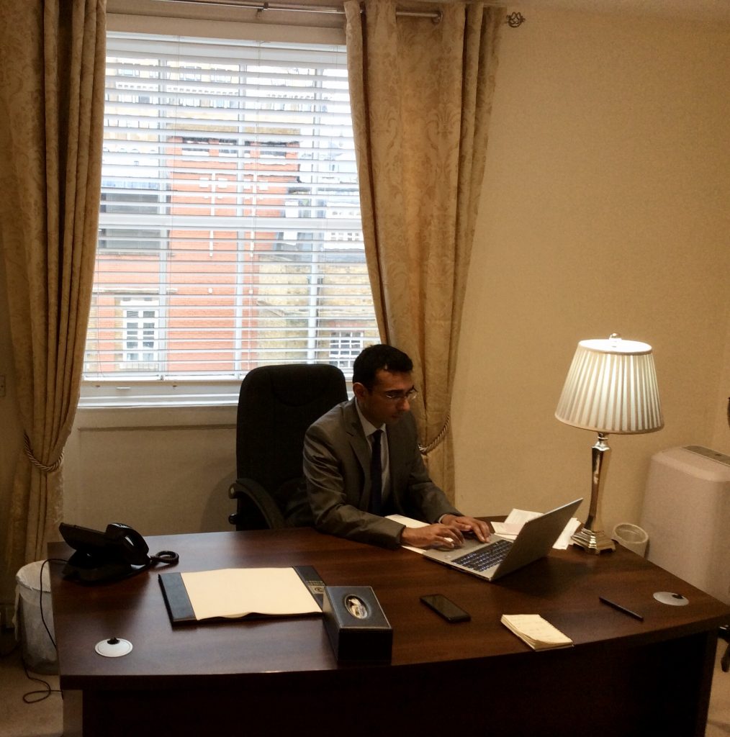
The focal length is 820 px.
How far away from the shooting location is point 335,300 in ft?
11.3

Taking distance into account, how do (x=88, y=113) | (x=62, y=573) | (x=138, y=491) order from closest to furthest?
(x=62, y=573) < (x=88, y=113) < (x=138, y=491)

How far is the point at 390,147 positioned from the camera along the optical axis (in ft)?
10.3

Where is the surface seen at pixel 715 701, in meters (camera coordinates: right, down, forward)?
(1.28, 1.21, 2.99)

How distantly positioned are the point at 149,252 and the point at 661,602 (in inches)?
87.1

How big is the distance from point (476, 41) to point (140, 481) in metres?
2.17

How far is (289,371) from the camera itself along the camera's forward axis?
3021mm

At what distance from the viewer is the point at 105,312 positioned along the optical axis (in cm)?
322

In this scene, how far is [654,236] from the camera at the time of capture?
367cm

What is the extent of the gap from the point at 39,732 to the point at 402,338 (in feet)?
6.08

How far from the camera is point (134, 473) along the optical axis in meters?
3.31

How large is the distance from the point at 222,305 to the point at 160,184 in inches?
20.7

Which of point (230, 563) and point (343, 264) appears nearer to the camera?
point (230, 563)

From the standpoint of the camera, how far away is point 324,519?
2.43 m

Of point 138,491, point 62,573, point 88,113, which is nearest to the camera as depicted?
point 62,573

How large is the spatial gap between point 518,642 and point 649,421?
3.17ft

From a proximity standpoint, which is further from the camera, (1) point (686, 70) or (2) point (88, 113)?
(1) point (686, 70)

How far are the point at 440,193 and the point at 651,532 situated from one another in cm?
180

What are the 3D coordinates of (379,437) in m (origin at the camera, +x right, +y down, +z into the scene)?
(0.05, 0.23, 2.71)

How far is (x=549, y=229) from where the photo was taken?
11.6 feet

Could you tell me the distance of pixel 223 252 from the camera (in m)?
3.28

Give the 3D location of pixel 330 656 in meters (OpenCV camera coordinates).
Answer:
(-0.07, 0.61, 1.74)

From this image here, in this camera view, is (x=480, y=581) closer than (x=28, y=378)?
Yes
